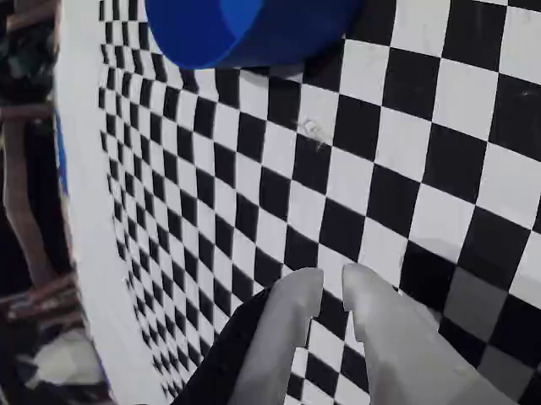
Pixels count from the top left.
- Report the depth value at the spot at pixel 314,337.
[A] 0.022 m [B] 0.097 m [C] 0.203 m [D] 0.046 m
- [C]
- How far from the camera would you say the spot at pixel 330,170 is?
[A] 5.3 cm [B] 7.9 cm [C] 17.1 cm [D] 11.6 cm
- [C]
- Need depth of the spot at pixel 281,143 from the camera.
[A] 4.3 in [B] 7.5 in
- [B]
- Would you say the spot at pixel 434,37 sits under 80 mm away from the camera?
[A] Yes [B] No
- [B]
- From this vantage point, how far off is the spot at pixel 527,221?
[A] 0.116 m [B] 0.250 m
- [A]
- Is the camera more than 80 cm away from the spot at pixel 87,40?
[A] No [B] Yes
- [A]
